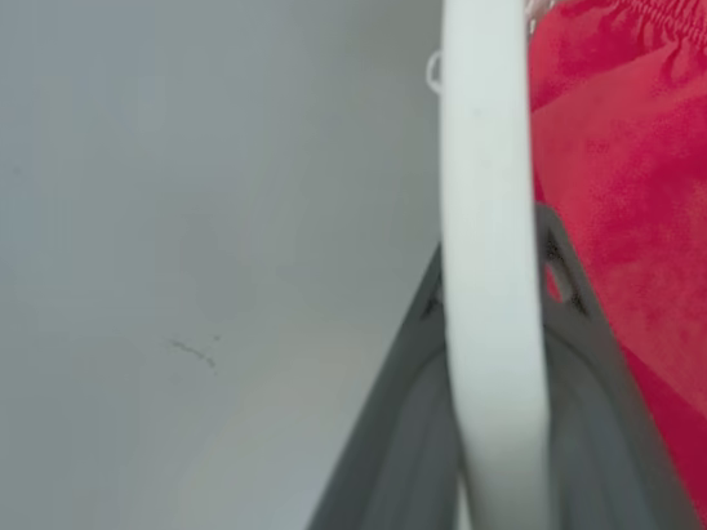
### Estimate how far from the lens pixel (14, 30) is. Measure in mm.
Around 208 millimetres.

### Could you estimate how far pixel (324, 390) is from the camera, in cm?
Approximately 21.3 centimetres.

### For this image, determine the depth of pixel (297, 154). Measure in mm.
It's roughly 205 millimetres from the lens.

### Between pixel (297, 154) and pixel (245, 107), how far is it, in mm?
That's roughly 22 millimetres.

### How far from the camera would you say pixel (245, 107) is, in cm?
About 20.5 centimetres from the camera.

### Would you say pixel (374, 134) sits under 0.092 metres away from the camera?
No

